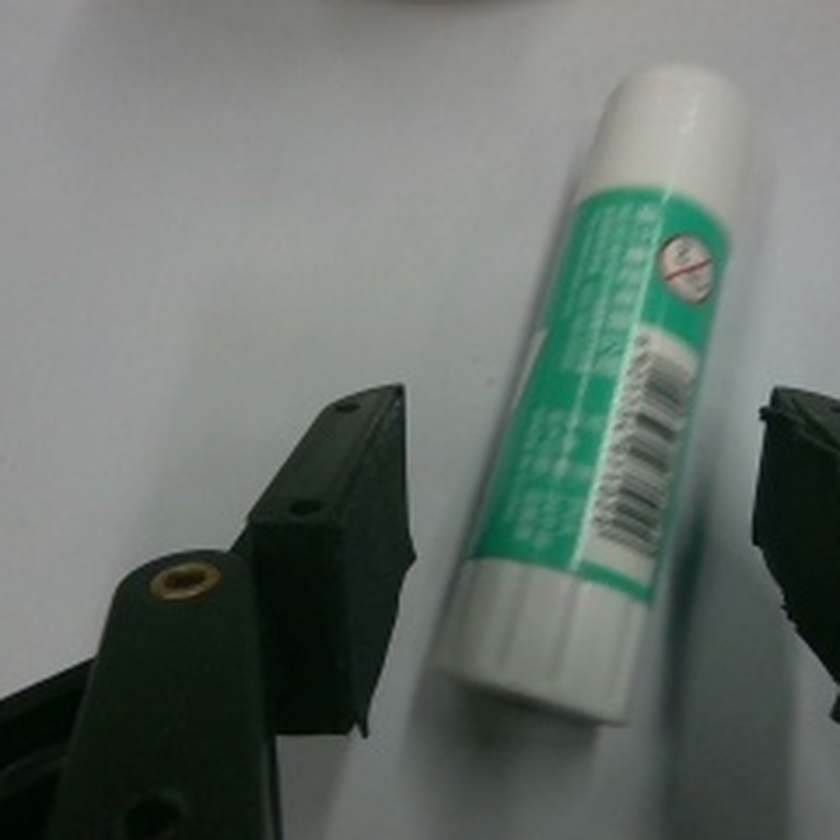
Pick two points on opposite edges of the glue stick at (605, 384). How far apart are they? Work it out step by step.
Physical span: about 2.3 cm
Edges: (531, 367), (694, 405)
Span in pixels = sqrt((694 - 531)^2 + (405 - 367)^2) = 167 px
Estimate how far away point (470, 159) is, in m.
0.15
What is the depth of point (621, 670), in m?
0.09
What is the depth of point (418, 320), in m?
0.14
